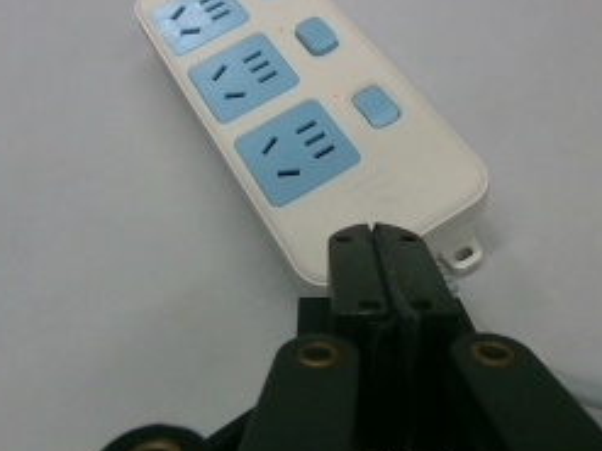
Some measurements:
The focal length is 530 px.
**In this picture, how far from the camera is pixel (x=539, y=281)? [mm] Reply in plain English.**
Looking through the camera, pixel (x=539, y=281) is about 178 mm away.

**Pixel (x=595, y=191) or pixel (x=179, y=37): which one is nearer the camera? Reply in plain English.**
When pixel (x=595, y=191) and pixel (x=179, y=37) are compared by distance to the camera, the closer is pixel (x=595, y=191).

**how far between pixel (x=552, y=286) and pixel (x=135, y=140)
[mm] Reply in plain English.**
distance from pixel (x=552, y=286) to pixel (x=135, y=140) is roughly 180 mm

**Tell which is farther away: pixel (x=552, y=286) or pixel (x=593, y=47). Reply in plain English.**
For pixel (x=552, y=286) versus pixel (x=593, y=47), the deeper object is pixel (x=593, y=47).

